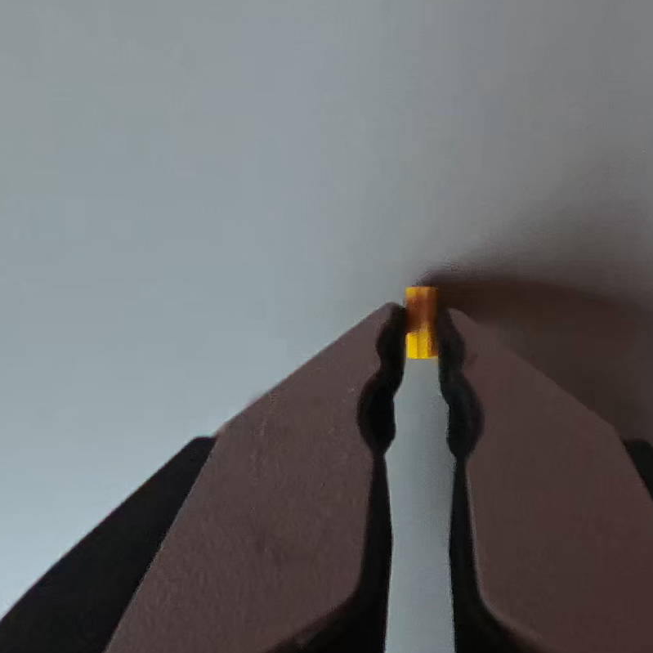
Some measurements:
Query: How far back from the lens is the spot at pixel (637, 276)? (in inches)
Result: About 5.8 inches from the camera.
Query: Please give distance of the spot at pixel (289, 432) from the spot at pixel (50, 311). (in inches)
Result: Estimated: 4.0 inches.
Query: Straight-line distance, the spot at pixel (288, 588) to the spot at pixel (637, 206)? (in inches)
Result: About 4.8 inches.
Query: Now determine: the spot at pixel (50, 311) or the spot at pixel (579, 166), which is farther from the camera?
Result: That's the spot at pixel (50, 311).
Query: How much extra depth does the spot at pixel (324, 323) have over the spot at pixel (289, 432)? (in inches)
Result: Around 2.5 inches, I think.
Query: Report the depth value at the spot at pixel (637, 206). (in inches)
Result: Roughly 5.8 inches from the viewpoint.
